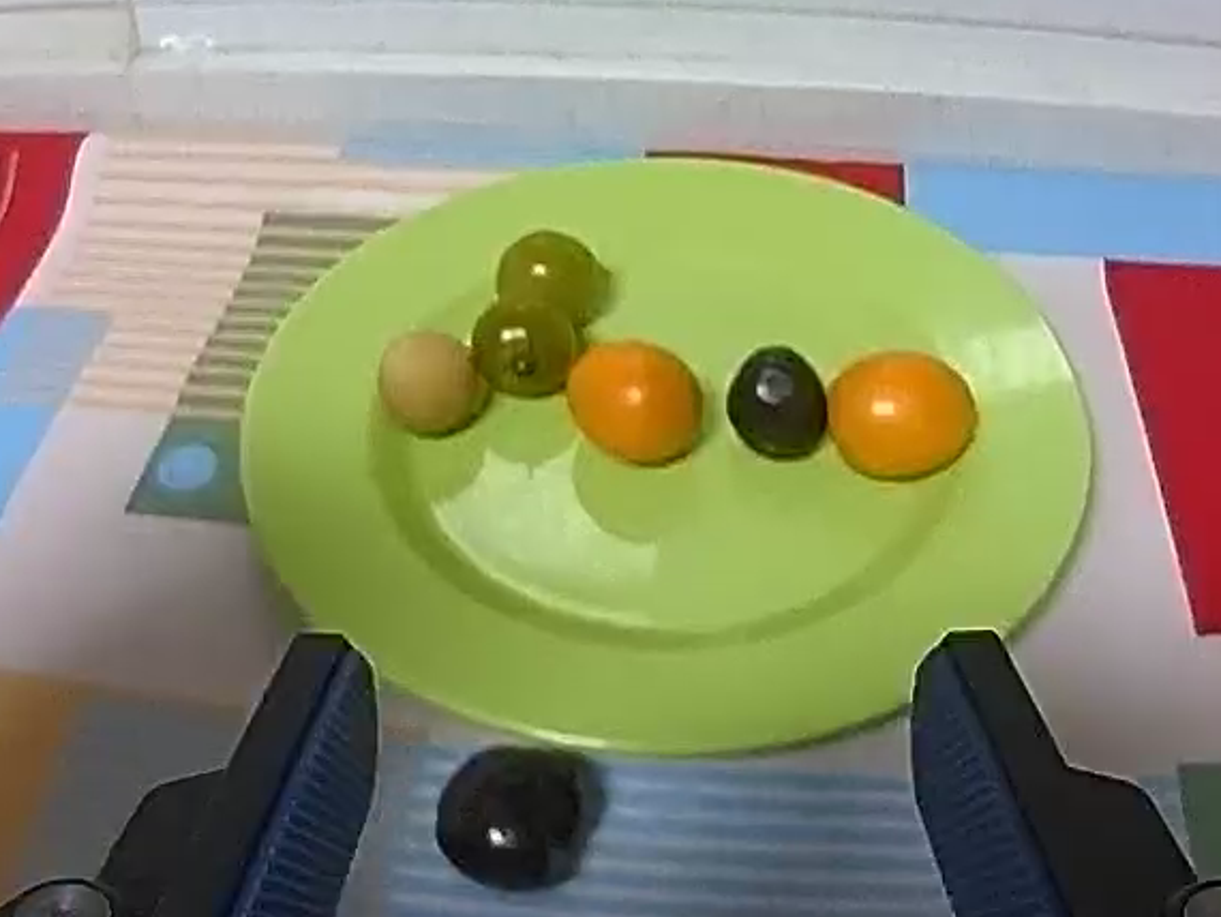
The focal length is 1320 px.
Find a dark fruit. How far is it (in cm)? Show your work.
Pixel: (510, 821)
Edges: (437, 809), (584, 827)
Size in pixels = √((584 - 437)² + (827 - 809)²) = 148 px
Physical size ≈ 2.9 cm
Distance from the camera = focal length × physical size / size in pixels = 1320 × 2.9 / 148 = 25.9 cm
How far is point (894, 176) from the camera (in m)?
0.431
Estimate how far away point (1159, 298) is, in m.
0.399
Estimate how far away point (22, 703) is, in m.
0.282
